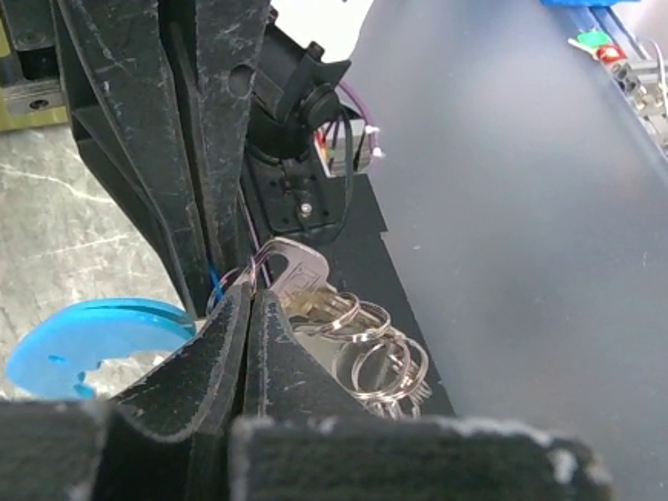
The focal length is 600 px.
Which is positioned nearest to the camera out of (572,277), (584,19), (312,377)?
(312,377)

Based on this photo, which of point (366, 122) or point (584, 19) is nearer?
point (366, 122)

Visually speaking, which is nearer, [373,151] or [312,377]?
[312,377]

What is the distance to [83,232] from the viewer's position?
50.4 centimetres

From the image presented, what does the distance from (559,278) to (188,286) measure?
513 mm

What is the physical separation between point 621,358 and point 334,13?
16.19 inches

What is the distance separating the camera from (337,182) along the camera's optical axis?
1.918 feet

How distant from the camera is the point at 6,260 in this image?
1.557 feet

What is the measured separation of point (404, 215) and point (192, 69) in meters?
0.464

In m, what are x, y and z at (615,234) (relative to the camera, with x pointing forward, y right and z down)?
(0.658, 0.294, -0.018)

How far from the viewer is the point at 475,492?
0.033 m

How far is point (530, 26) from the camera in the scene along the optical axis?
0.785 meters

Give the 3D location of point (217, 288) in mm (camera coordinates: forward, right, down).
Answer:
(173, -34, 11)

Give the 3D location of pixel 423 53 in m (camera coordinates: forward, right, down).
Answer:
(0.710, 0.104, -0.232)

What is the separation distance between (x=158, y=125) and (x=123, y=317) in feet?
0.190

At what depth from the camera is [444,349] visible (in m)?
0.542

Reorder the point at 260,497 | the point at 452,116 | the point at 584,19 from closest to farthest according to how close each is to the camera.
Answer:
the point at 260,497 → the point at 452,116 → the point at 584,19

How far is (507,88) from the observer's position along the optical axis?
72.0cm

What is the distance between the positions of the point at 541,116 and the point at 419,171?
0.188 metres

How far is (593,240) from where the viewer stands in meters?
0.646

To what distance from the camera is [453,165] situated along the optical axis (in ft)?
2.113

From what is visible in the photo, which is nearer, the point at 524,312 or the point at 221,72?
the point at 221,72

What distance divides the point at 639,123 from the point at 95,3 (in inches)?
30.11
